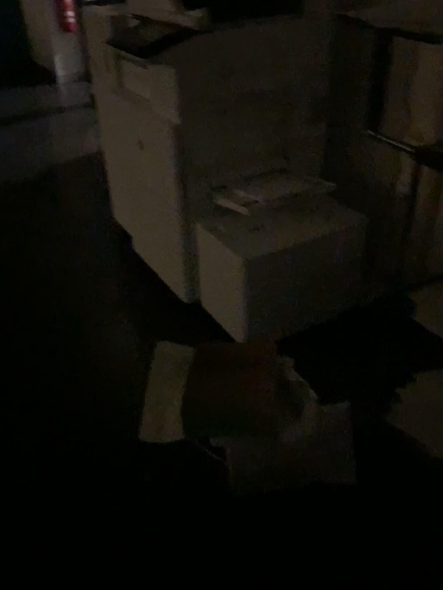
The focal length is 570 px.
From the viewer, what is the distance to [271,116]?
2017mm

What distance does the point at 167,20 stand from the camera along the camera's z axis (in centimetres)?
191

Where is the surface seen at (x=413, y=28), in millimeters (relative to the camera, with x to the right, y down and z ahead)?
(600, -833, 1789)

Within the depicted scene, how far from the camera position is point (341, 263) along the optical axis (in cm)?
214

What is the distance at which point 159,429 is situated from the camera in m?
1.51

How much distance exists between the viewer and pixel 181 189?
6.74ft

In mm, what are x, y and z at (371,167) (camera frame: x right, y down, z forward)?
(587, -502, 2250)

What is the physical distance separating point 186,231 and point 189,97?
46 centimetres

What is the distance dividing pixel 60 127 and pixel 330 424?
3.61 metres

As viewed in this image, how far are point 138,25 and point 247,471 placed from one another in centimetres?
166

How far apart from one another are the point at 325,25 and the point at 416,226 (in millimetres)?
803

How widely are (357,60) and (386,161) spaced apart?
38 centimetres

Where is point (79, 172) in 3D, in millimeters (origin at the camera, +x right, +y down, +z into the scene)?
(-897, -772, 3600)

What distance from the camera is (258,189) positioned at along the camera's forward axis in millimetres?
2035

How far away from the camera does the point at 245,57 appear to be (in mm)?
1939

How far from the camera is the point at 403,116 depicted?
76.0 inches

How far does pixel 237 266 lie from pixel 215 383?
1.73ft

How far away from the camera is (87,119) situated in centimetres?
456
